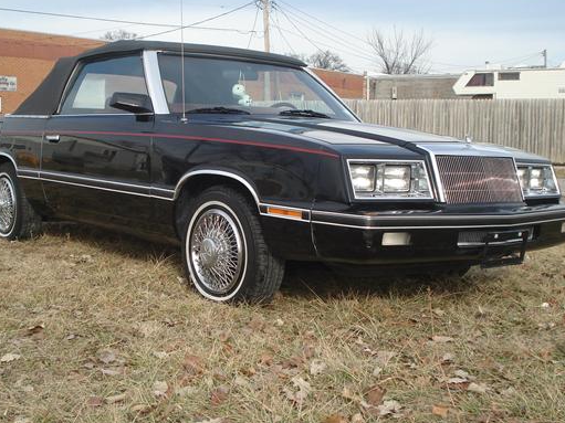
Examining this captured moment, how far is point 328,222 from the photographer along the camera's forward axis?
3.64 meters

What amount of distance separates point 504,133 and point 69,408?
18.6 m

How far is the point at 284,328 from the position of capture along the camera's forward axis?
386 centimetres

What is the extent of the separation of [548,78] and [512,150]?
25034 millimetres

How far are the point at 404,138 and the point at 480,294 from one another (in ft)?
3.81

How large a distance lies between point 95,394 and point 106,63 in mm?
3153

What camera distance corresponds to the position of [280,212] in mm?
3849

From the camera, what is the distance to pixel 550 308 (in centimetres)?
423

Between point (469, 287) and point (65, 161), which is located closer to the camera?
point (469, 287)

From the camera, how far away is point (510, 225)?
393 cm

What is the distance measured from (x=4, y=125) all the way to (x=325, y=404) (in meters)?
4.77

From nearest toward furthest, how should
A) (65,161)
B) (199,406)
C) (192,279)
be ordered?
(199,406)
(192,279)
(65,161)

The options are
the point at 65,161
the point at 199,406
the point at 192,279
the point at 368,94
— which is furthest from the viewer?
the point at 368,94

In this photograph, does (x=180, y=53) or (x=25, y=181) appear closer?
(x=180, y=53)

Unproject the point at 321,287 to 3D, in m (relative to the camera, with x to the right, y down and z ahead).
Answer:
(0.25, 0.49, 4.64)

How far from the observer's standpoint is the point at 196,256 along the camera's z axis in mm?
4458

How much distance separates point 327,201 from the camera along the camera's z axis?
12.1ft

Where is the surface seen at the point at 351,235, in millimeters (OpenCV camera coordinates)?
(343, 122, 3583)

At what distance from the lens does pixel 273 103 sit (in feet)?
17.1

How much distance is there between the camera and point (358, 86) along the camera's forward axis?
5412 centimetres

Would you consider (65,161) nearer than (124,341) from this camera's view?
No

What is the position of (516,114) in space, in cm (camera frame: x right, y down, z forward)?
(643, -268, 1974)

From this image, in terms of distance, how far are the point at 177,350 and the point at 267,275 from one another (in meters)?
0.74
